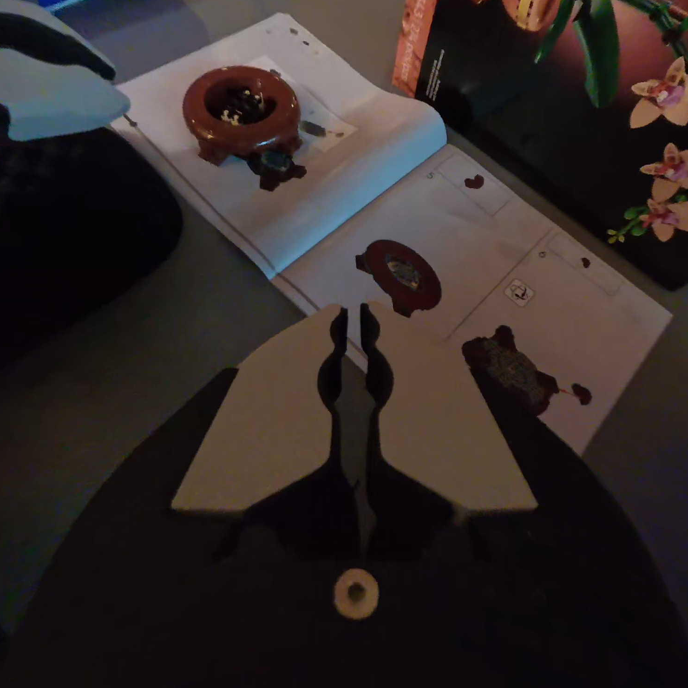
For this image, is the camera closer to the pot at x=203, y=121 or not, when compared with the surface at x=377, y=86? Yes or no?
Yes
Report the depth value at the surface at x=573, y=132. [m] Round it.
Looks like 0.22 m.
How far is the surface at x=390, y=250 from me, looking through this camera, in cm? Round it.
24 cm from the camera.
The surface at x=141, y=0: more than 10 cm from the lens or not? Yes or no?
Yes
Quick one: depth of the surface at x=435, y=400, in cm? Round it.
I'd estimate 8 cm.
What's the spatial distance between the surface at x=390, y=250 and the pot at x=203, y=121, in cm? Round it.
I'd say 15 cm.
